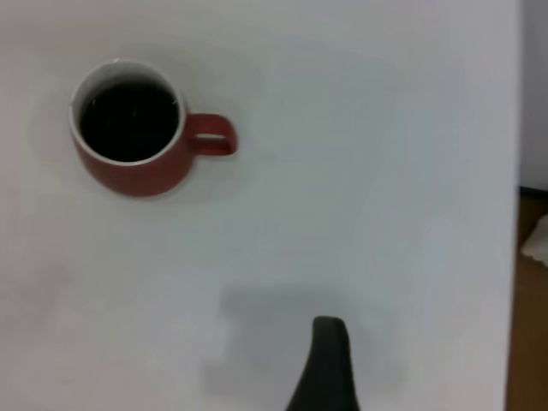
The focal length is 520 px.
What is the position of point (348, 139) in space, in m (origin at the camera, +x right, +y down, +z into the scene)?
(0.075, -0.067, 0.495)

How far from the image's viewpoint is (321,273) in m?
0.461

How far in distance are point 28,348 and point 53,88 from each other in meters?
0.222

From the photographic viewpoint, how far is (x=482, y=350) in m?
0.469

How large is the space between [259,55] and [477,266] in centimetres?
28.5

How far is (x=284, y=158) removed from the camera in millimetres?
480

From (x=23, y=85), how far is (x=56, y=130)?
51mm

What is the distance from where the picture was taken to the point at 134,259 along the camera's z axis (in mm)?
440

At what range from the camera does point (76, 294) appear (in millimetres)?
428

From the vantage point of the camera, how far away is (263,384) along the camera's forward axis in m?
0.434

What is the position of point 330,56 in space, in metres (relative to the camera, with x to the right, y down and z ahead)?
(0.059, -0.150, 0.512)

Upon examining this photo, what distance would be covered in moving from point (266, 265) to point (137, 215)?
11.9 centimetres

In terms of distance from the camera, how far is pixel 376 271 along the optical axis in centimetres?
47.0

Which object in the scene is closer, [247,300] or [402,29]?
[247,300]

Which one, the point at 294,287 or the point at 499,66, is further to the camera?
the point at 499,66

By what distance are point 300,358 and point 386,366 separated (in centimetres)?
7.6

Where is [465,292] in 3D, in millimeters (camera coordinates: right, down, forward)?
(179, 75, 478)

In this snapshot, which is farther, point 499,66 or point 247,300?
point 499,66

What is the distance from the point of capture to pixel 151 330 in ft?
1.410

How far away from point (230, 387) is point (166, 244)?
0.427 ft

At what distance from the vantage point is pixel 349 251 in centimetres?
47.0
